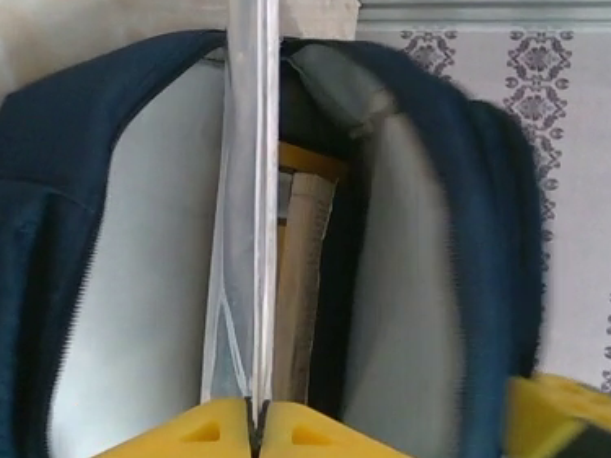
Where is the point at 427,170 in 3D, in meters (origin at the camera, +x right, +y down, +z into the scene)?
(0.048, -0.023, 0.257)

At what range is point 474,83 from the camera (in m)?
0.798

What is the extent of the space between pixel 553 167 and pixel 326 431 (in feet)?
2.432

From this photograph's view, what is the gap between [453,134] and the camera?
260mm

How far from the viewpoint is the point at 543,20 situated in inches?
30.30

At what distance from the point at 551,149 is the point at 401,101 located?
0.547 metres

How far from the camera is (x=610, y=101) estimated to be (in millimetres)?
750

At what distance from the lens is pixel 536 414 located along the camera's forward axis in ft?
0.881

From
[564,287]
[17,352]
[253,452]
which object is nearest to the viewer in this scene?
[253,452]

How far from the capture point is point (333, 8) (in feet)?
2.176

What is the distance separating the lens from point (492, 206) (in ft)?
0.843

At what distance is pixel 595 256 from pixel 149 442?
742 millimetres

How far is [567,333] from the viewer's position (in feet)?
2.418

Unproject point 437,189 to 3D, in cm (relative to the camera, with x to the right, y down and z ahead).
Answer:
(5.0, -1.5, 25.3)

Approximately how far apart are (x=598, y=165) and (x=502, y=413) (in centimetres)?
57.8

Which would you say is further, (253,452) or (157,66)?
(157,66)

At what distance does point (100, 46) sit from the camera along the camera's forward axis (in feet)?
1.016

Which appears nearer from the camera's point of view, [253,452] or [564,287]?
[253,452]

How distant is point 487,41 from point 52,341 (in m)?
0.714

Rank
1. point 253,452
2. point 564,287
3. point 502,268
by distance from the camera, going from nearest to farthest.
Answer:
1. point 253,452
2. point 502,268
3. point 564,287

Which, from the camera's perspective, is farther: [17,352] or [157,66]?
[157,66]

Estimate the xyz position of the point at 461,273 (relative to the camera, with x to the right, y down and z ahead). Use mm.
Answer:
(57, 16, 242)
